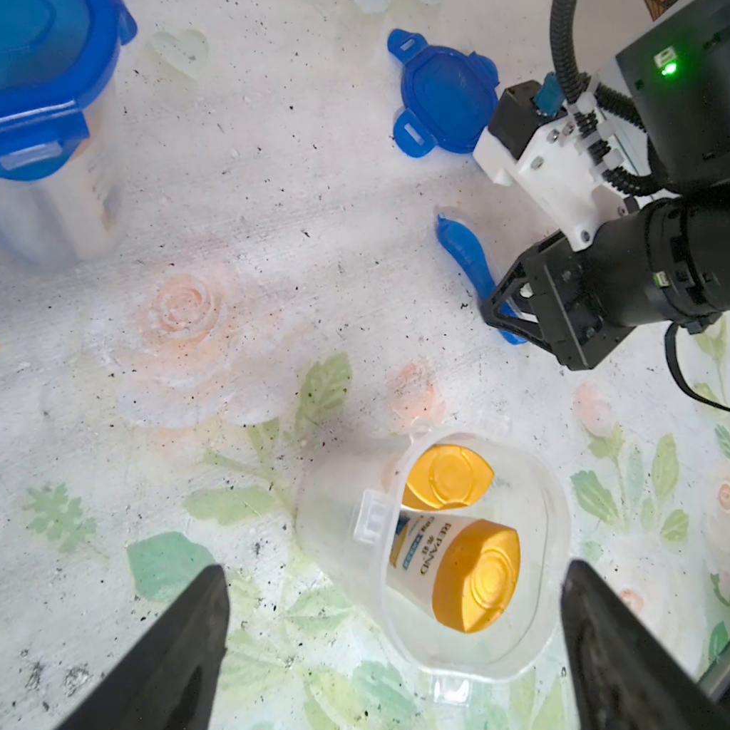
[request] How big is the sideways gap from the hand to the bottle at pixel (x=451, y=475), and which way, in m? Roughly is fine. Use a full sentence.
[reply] With respect to the gripper tips, the lateral displacement of the bottle at pixel (x=451, y=475) is 0.02 meters right.
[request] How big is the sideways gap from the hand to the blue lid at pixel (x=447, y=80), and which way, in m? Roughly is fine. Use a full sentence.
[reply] With respect to the gripper tips, the lateral displacement of the blue lid at pixel (x=447, y=80) is 0.04 meters right.
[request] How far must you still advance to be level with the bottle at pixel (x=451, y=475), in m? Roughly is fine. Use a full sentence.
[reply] The axial distance from the jaws to the bottle at pixel (x=451, y=475) is 0.08 meters.
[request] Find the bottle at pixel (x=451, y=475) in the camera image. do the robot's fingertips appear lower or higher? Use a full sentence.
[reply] In the camera image, the robot's fingertips appear lower than the bottle at pixel (x=451, y=475).
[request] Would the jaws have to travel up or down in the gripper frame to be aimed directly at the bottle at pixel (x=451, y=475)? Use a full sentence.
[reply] In the end effector's frame, pointing straight at the bottle at pixel (x=451, y=475) requires the gripper to move down.
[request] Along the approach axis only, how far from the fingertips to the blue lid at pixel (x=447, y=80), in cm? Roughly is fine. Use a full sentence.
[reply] Only counting the approach direction, the blue lid at pixel (x=447, y=80) is forward of the fingertip plane by 36 centimeters.
